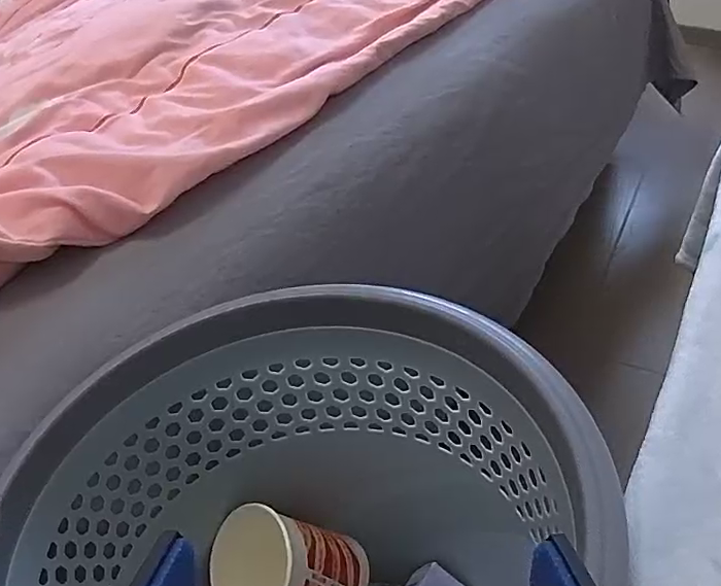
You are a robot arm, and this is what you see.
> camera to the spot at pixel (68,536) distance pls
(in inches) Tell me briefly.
Roughly 10.7 inches.
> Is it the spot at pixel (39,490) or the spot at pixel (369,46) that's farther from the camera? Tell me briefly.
the spot at pixel (369,46)
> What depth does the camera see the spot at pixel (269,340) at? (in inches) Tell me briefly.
Its depth is about 12.4 inches.
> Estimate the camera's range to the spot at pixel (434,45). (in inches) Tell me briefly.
Its depth is about 21.5 inches.
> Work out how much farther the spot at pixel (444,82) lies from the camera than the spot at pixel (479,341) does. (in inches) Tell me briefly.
By about 10.0 inches.
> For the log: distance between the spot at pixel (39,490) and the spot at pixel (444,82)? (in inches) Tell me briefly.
Estimated: 16.9 inches.
